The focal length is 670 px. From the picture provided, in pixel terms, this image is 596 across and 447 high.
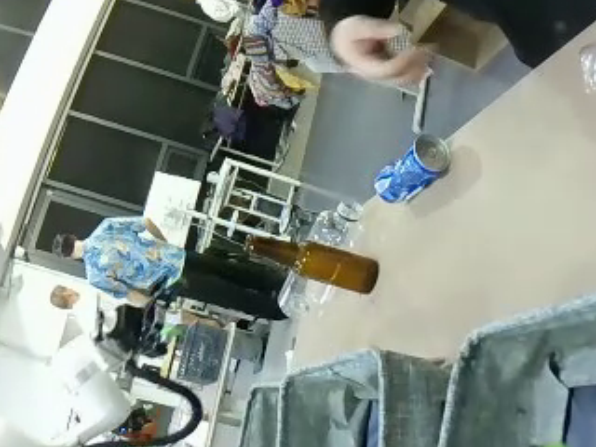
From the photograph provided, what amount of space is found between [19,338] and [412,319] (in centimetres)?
590.0

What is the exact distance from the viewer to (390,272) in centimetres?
91.0

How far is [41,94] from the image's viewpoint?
586.7cm

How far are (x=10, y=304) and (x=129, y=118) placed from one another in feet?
7.185

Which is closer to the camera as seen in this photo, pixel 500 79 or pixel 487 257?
pixel 487 257

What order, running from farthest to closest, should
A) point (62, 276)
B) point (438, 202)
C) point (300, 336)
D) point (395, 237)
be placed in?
point (62, 276)
point (300, 336)
point (395, 237)
point (438, 202)

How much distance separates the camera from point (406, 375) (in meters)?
0.566

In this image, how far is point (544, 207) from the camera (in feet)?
1.923

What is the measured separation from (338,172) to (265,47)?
2075 mm

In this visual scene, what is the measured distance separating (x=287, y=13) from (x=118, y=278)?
2.705 meters

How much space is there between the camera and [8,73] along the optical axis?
18.480 ft

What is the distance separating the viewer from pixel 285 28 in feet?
8.773

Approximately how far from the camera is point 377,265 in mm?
959

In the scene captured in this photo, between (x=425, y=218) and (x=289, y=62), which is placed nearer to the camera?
(x=425, y=218)

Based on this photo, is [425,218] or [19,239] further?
[19,239]

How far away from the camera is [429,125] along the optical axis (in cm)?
329.0

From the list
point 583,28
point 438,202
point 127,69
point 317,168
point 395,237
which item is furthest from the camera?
point 127,69

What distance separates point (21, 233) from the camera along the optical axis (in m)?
6.158

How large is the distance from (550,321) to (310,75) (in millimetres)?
2614

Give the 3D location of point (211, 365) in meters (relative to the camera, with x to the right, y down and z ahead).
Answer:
(-0.330, 0.534, 2.490)

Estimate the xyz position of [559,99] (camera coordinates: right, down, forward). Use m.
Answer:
(0.249, -0.122, 0.605)

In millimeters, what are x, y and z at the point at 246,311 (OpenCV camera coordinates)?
(-373, 636, 4833)

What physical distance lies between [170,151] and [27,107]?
156.7 cm
